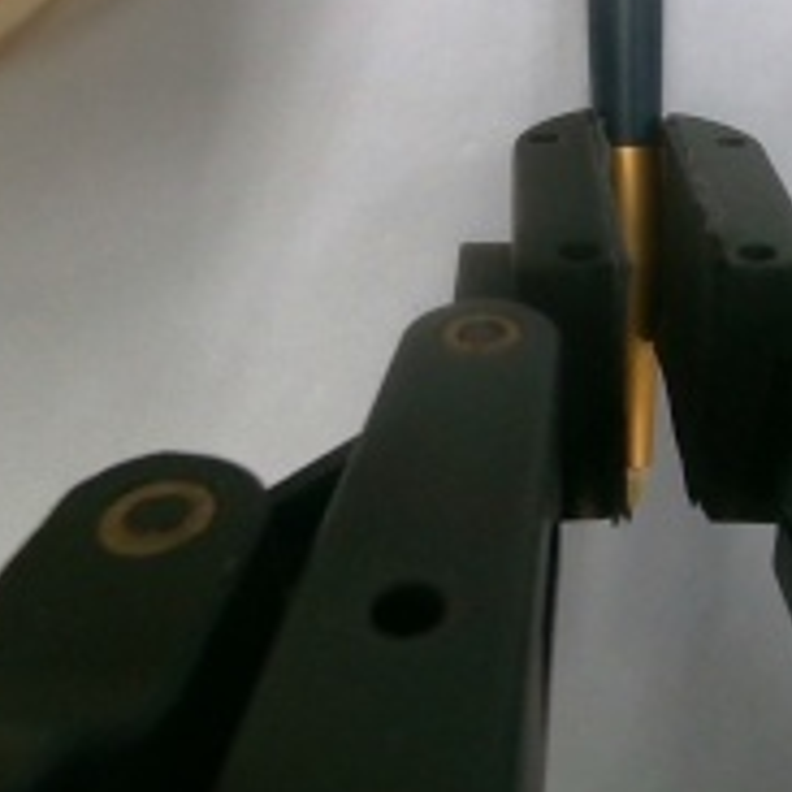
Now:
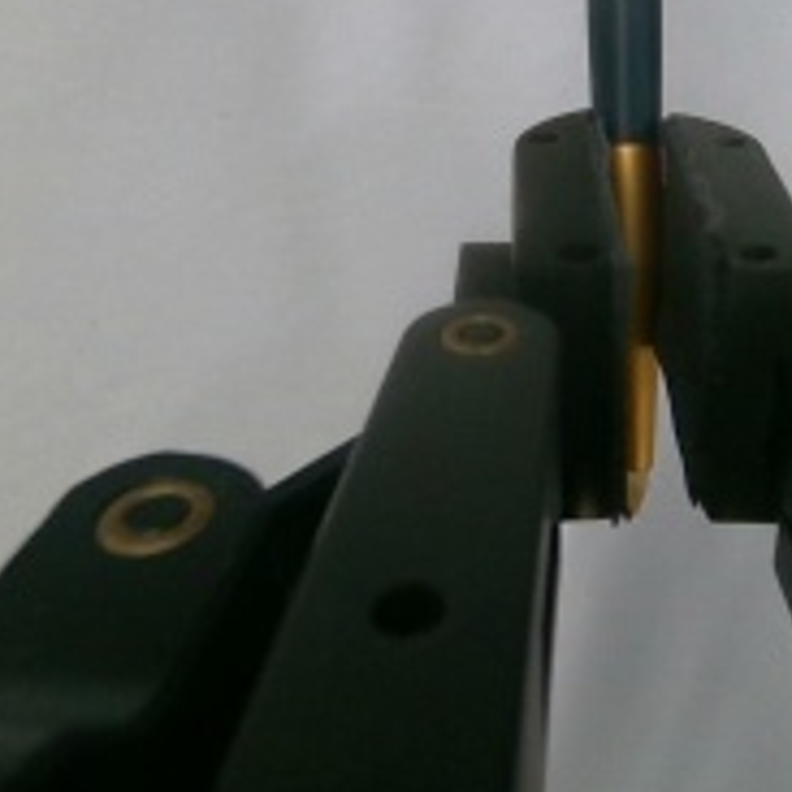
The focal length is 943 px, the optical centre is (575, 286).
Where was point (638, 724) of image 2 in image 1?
out of view
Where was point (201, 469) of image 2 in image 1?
on the gripper
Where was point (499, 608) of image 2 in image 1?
on the gripper
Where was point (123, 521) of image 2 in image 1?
on the gripper
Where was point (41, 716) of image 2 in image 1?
on the gripper
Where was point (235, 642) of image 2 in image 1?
on the gripper
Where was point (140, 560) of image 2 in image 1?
on the gripper
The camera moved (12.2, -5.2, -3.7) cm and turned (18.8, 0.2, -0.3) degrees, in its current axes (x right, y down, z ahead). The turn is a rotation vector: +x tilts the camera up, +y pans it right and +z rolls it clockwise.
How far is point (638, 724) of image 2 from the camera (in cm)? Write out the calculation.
Match in image 1: out of view, so can't triangulate
Estimated depth ≈ 14.9 cm
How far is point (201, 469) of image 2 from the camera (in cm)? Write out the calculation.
Match in image 1: it moves with the camera, so can't triangulate
Estimated depth ≈ 6.9 cm
